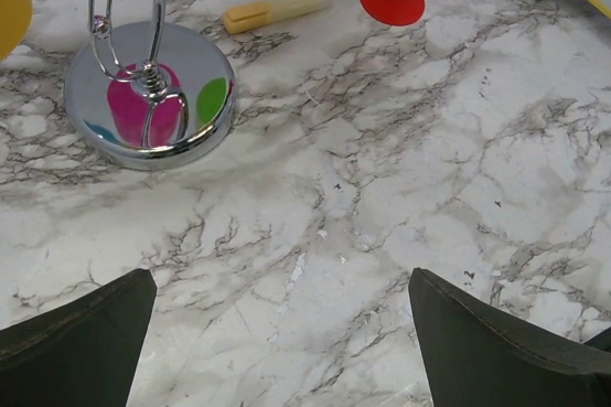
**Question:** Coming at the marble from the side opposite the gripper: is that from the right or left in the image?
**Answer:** right

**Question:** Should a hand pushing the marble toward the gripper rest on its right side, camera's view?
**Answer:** yes

